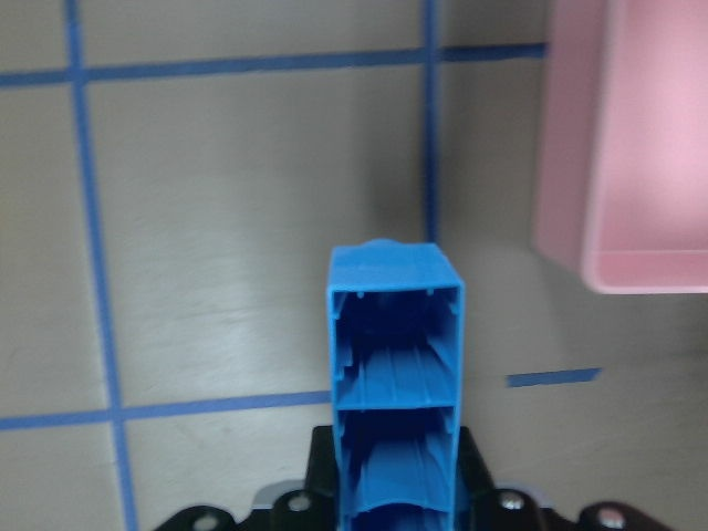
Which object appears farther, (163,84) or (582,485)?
(582,485)

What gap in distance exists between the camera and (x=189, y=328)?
0.380 m

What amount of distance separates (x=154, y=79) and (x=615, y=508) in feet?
1.186

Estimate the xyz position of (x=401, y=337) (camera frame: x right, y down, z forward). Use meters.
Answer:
(0.014, 0.024, 0.168)

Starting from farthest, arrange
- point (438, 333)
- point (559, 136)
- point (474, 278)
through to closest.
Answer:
point (474, 278)
point (559, 136)
point (438, 333)

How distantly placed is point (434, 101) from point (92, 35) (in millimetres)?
238

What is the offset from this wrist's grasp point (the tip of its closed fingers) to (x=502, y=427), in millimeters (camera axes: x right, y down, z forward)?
(101, 69, 241)

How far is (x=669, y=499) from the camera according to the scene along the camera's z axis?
417mm

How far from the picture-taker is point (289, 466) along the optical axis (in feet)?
1.311

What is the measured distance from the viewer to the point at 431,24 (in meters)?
0.353

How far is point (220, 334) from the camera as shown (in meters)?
0.382

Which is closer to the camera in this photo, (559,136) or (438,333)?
(438,333)

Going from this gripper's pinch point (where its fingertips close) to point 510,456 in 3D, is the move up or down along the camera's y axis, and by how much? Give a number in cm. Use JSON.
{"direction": "down", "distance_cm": 9.4}

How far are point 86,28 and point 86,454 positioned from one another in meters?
0.310

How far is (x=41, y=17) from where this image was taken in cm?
34.3

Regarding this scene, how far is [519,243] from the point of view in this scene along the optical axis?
14.92 inches

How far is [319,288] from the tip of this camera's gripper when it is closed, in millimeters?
227

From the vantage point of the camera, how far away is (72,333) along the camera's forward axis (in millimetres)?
377

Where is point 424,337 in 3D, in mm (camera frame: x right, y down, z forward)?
(21, 24, 166)

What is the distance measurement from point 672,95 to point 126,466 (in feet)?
1.609

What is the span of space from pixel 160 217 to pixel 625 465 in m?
0.409

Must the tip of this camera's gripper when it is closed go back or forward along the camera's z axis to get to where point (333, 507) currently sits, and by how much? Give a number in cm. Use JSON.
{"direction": "back", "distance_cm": 4.4}

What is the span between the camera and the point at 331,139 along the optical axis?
0.363 metres

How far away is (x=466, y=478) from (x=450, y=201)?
0.883ft

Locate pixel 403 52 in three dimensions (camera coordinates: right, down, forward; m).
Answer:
(0.031, -0.147, 0.355)

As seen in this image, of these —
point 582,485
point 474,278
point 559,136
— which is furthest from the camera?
point 582,485

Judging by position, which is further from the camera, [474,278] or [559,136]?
[474,278]
